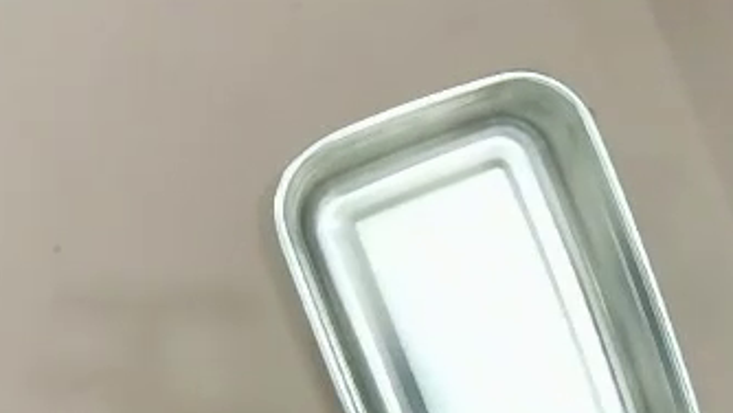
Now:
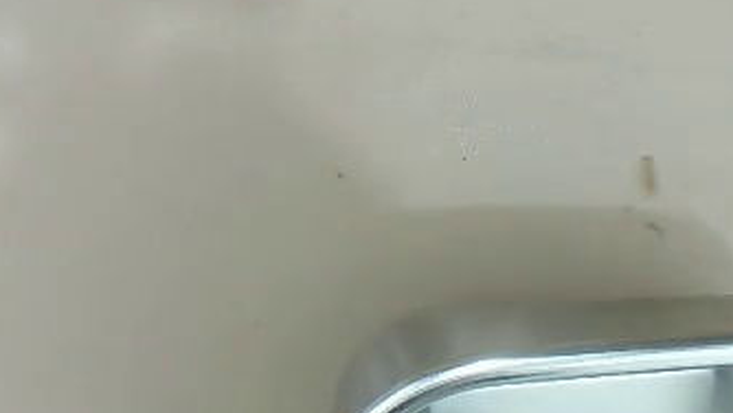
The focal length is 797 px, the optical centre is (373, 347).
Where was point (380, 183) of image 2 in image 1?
[323, 172]
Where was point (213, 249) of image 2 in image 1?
[251, 228]
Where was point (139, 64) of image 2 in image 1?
[194, 148]
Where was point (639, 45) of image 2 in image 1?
[428, 65]
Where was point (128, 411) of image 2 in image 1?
[225, 331]
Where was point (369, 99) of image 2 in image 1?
[306, 134]
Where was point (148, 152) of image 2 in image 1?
[208, 189]
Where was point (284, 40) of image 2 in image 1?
[259, 119]
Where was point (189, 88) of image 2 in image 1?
[221, 153]
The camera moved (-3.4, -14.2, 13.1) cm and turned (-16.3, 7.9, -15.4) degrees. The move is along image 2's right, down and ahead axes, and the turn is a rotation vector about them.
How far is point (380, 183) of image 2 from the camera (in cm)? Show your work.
Same point in image 1: (323, 172)
Lens distortion: small
Without the rotation = (323, 172) rotated by (16.3, -7.9, 15.4) degrees = (288, -116)
Parallax in y = -116 - 183 = -299 px
Pixels from centre = -116 - 347 = -463 px
Depth = (focal length × move down - pixels from centre × move ahead) / parallax = (797 × (-14.2) - (-463) × 13.1) / (-299) = (-11317.4 - (-6065.3)) / (-299) = -5252.1 / (-299) = 17.6 cm
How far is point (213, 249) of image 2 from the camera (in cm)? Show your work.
Same point in image 1: (251, 228)
Lens distortion: small
Without the rotation = (251, 228) rotated by (16.3, -7.9, 15.4) degrees = (193, -76)
Parallax in y = -76 - 249 = -325 px
Pixels from centre = -76 - 347 = -423 px
Depth = (focal length × move down - pixels from centre × move ahead) / parallax = (797 × (-14.2) - (-423) × 13.1) / (-325) = (-11317.4 - (-5541.3)) / (-325) = -5776.1 / (-325) = 17.8 cm
